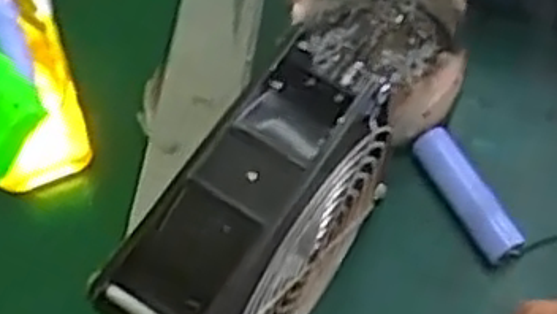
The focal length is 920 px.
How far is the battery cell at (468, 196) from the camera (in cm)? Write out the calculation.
Endpoints: (424, 132), (510, 257)
Physical size: about 6.8 cm
Size in pixels = sqrt((510 - 424)^2 + (257 - 132)^2) = 152 px
Depth = focal length * physical size / size in pixels = 920 * 6.8 / 152 = 41.2 cm
